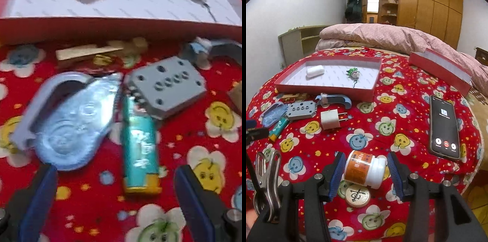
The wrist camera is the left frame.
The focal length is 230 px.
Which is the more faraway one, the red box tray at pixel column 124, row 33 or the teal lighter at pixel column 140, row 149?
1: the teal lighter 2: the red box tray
2
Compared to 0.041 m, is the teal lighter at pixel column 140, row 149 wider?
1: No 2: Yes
1
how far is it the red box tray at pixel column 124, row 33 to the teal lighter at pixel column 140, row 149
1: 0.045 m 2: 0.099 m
2
